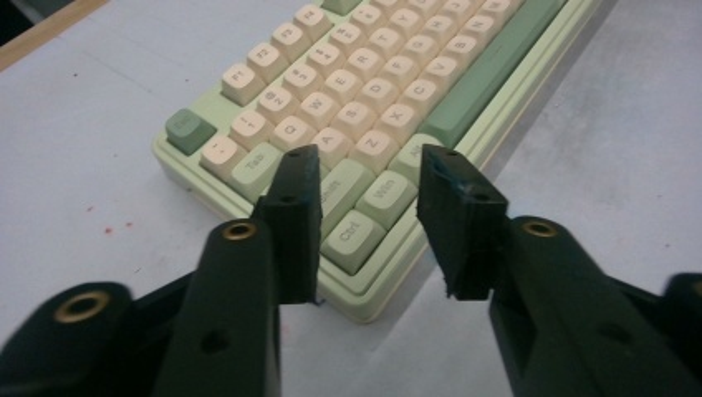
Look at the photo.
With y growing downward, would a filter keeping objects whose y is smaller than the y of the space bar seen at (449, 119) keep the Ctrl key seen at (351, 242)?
no
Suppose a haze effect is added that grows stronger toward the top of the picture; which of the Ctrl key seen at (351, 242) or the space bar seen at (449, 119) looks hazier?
the space bar
